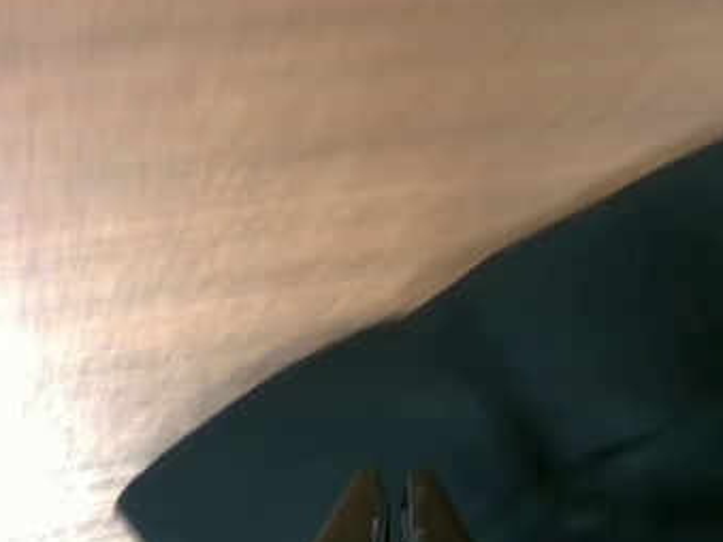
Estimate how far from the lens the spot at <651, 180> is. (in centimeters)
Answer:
Somewhere near 21.2 cm.
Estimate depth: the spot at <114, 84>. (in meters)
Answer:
Roughly 0.215 m from the viewpoint.
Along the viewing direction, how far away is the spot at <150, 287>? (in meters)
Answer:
The depth is 0.203 m.
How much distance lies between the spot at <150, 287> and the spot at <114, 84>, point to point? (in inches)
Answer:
About 2.6 in, straight-line.
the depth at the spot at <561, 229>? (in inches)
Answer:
The spot at <561, 229> sits about 8.2 in away.
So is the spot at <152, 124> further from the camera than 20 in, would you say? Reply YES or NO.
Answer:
NO
